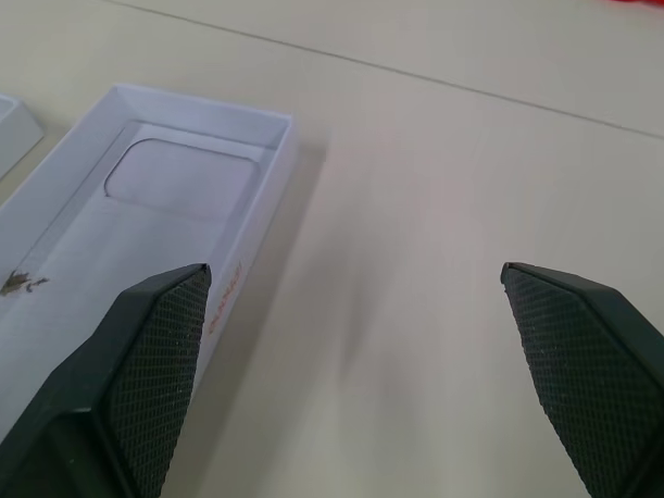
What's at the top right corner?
Part of a red object
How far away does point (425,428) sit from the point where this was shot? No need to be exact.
155 mm.
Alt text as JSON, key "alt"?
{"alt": "Dark gripper fingers above a pale surface, with an open white box on the left"}
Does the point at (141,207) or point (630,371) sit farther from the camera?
The point at (141,207).
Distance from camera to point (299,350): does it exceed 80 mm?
Yep.
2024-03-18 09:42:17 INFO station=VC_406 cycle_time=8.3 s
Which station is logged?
The logged station is VC_406.
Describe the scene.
Two dark, textured gripper fingers reach in over a pale, smooth surface with a thin dark line running across it. On the left is an open, shallow white box with a brown mark inside and some red lettering on its side. Parts of another white object and a red object show at the edges of the picture.
